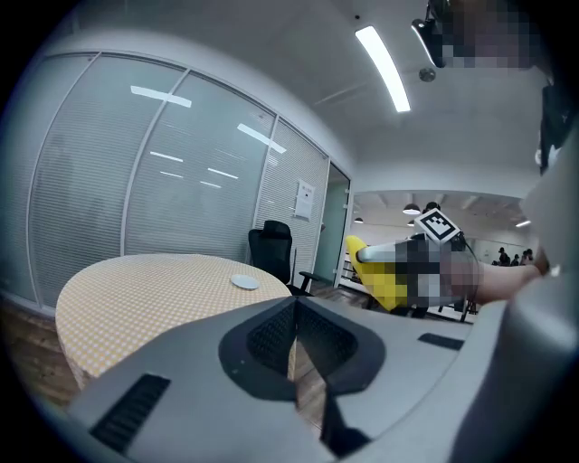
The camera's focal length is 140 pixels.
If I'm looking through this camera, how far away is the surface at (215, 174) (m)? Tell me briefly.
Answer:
1.02 m.
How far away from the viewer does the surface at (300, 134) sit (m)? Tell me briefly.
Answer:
Looks like 1.58 m.
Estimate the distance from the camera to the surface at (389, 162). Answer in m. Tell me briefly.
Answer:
Approximately 2.22 m.
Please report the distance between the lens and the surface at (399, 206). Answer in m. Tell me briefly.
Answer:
2.74 m, roughly.
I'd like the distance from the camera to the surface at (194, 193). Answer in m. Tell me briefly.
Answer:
About 0.93 m from the camera.
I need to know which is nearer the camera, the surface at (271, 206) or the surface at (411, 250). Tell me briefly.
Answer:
Closer: the surface at (411, 250)
